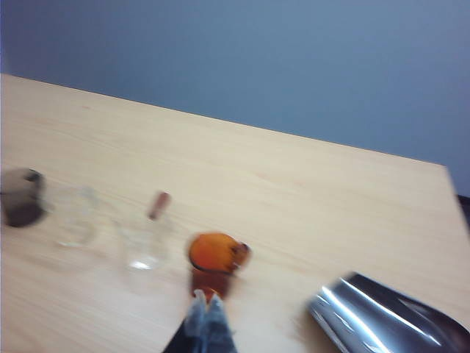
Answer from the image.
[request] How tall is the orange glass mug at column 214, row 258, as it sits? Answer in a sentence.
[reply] I'd say 6.0 cm.
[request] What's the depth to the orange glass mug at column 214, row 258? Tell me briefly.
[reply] 38.4 cm.
